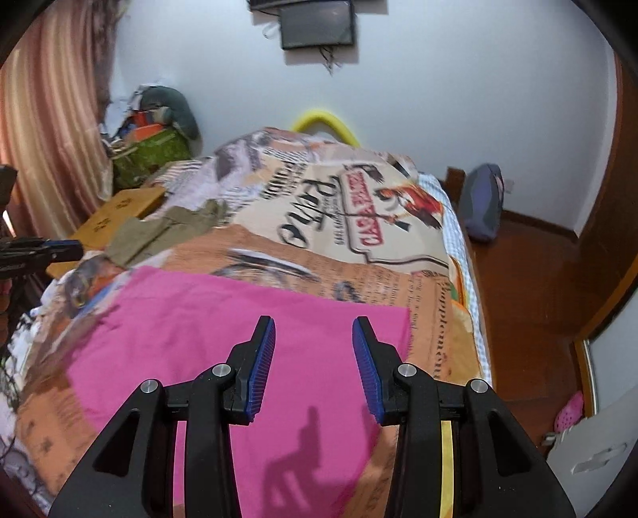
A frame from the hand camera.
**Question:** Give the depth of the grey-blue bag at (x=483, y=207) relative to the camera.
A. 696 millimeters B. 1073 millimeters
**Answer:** B

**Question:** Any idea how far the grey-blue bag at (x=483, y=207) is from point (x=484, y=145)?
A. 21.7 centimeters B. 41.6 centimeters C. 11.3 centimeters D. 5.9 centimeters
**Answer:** B

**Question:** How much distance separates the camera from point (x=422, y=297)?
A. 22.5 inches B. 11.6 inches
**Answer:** B

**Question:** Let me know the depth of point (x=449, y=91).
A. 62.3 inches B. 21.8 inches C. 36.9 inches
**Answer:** C

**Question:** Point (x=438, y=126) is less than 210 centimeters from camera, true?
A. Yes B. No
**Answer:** A

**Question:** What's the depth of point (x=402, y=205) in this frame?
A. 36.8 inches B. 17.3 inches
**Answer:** B

